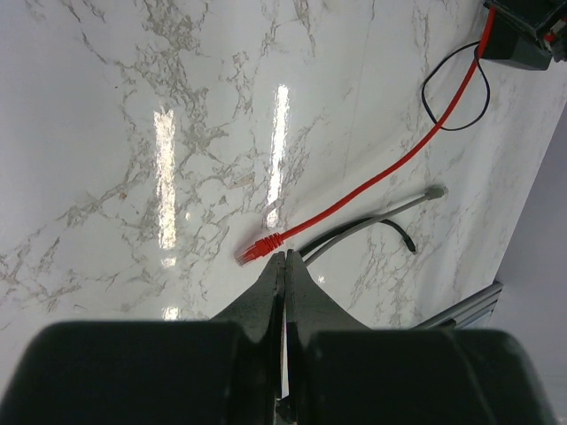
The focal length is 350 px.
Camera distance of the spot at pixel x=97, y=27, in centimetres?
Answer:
Close to 18.7cm.
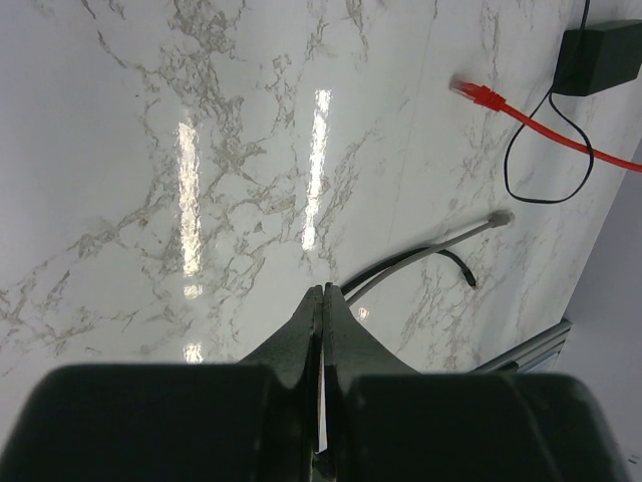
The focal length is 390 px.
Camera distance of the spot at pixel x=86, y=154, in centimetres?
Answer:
Close to 19.4cm.
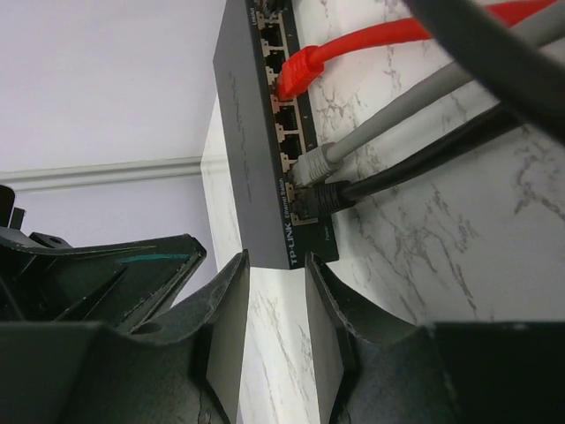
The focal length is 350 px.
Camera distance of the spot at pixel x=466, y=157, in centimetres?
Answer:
Close to 9.1cm.
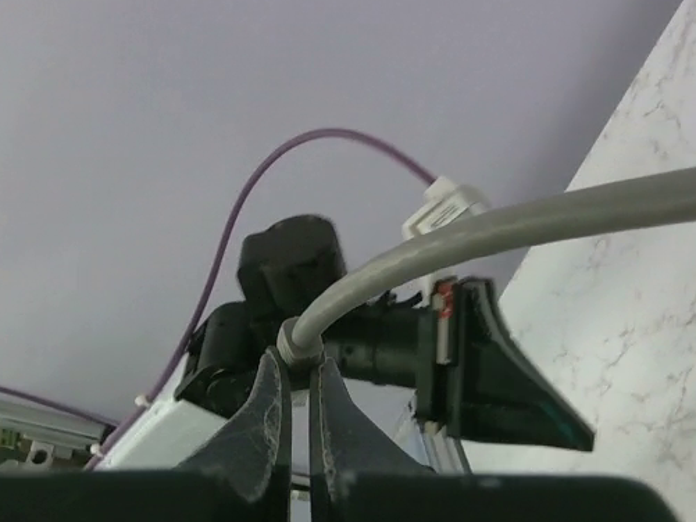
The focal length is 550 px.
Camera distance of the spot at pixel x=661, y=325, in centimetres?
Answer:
Close to 51.1cm.
